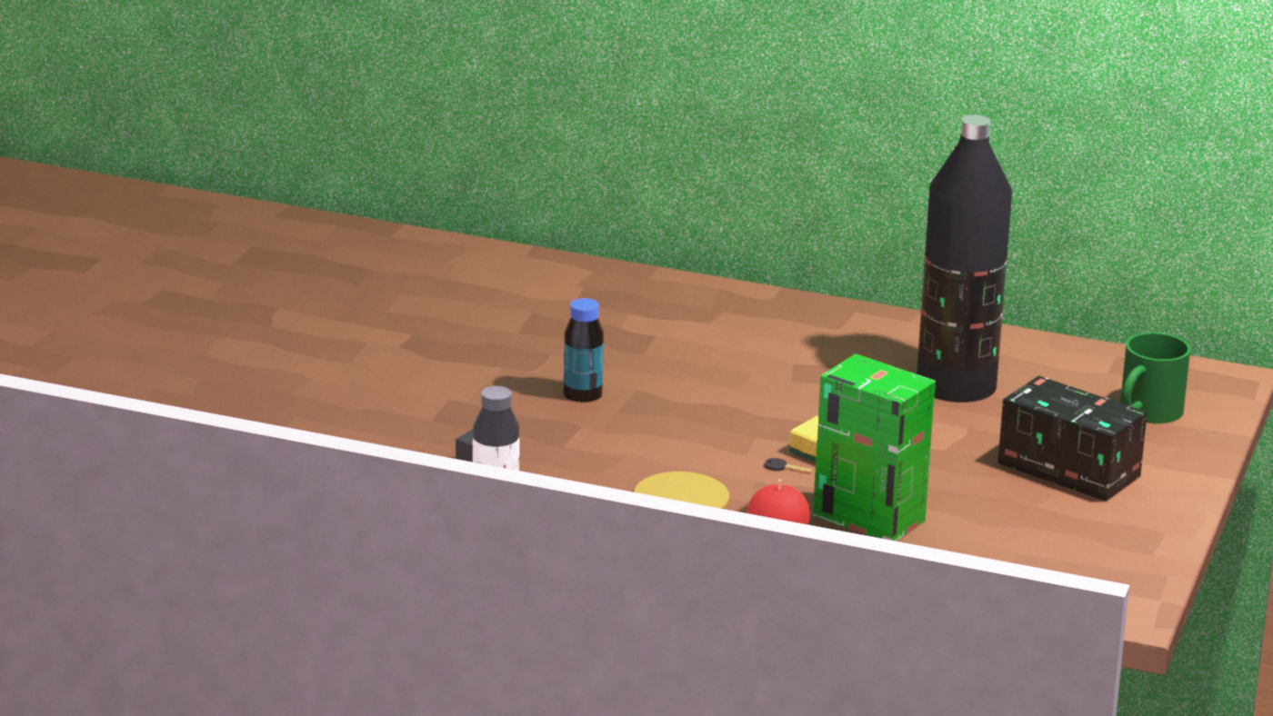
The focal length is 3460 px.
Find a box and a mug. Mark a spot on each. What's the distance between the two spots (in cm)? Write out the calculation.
Box: at (873, 448), depth ≈ 342.0 cm
Mug: at (1156, 375), depth ≈ 367.7 cm
Offset across the image ≈ 32.6 cm
Depth offset = 367.7 − 342.0 = 25.7 cm
Distance = √(offset across the image² + depth offset²) = √(32.6² + 25.7²) = 41.5 cm
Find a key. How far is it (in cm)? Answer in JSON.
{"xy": [783, 465], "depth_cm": 358.8}
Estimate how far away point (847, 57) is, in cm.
389.0
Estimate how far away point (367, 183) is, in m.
4.167
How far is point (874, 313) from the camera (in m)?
3.931
